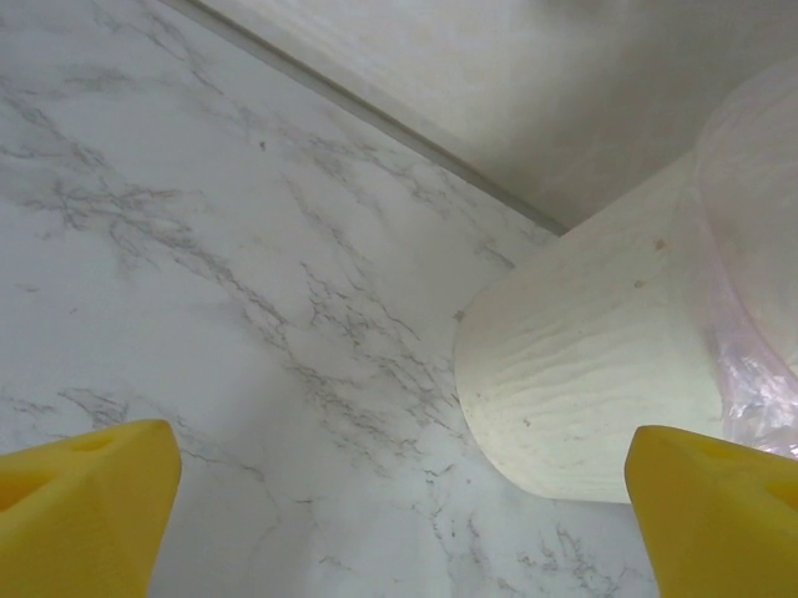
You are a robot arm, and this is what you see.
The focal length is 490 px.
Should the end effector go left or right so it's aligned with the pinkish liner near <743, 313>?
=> Right for the pinkish liner near <743, 313>.
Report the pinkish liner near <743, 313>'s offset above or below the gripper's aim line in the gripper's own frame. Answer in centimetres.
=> Shift 4.5 cm down.
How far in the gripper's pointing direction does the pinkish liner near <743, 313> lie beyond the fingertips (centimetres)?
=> It's 12.7 cm.
